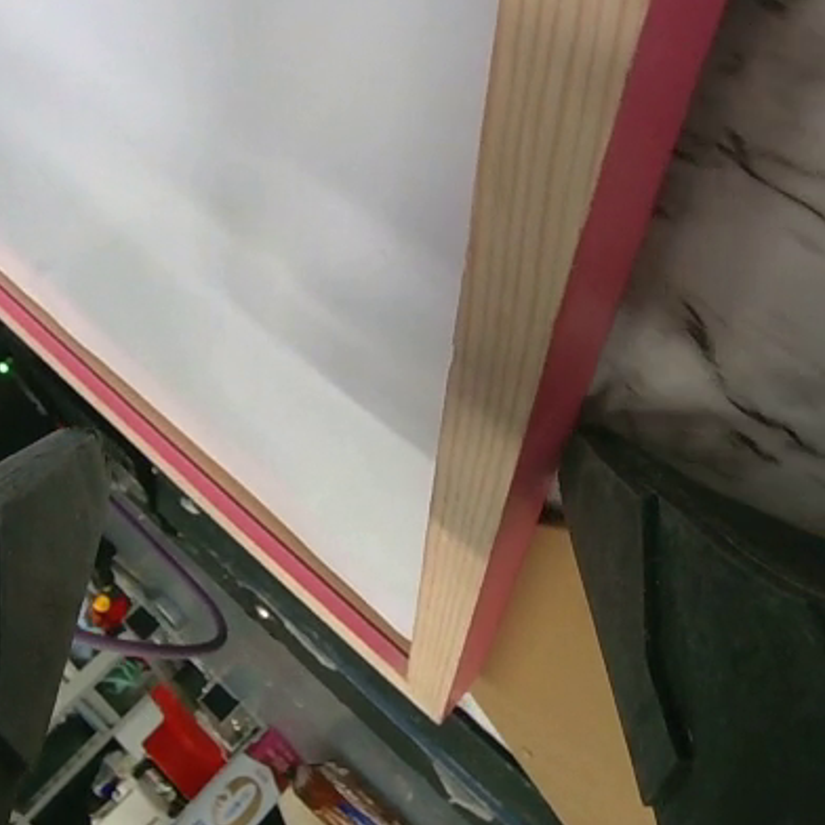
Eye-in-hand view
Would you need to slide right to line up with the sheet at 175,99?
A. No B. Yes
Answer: A. No
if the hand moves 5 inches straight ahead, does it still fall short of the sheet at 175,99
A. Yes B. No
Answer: B. No
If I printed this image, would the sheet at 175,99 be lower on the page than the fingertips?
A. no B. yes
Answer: A. no
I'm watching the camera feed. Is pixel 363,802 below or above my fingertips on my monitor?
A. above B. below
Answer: B. below
